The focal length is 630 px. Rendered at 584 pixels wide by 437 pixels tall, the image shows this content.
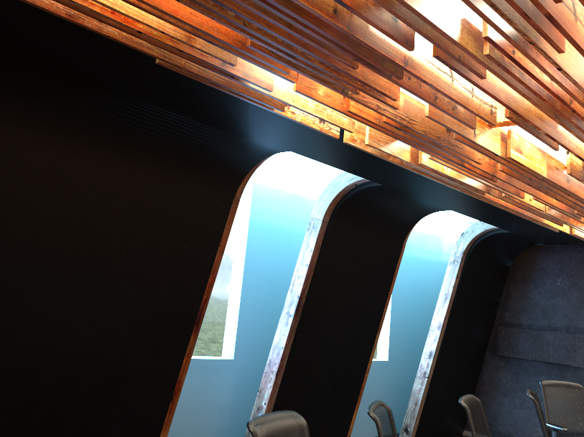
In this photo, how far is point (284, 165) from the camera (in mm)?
8236

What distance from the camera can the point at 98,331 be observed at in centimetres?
518

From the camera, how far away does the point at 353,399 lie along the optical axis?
8.14m

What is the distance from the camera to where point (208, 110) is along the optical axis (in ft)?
14.8

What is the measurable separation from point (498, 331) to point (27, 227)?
818 cm

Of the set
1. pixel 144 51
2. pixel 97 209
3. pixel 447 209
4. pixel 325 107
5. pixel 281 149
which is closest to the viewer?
pixel 144 51

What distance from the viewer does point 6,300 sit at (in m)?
4.54

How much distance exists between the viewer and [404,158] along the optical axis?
4.86 meters

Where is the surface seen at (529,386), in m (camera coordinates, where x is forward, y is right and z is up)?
(10.16, 3.61, -2.52)

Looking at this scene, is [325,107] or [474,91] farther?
[325,107]

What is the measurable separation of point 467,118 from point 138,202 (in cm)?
270

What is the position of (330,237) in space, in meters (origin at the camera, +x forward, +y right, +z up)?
(7.02, 0.42, -0.20)

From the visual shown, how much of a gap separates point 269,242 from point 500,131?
13.2 ft

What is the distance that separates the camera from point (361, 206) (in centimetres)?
713

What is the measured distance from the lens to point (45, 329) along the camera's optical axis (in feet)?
15.8

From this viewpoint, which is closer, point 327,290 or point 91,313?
point 91,313

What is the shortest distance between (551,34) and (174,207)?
3583mm

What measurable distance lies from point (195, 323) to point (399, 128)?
293 cm

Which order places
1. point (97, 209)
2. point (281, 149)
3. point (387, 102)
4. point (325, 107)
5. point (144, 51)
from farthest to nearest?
point (281, 149), point (97, 209), point (325, 107), point (387, 102), point (144, 51)

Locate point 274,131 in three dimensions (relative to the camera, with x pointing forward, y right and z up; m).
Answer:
(4.89, -0.13, 0.68)

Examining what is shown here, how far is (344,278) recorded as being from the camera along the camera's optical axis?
291 inches

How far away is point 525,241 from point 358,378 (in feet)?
12.2

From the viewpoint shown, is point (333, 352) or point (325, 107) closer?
point (325, 107)
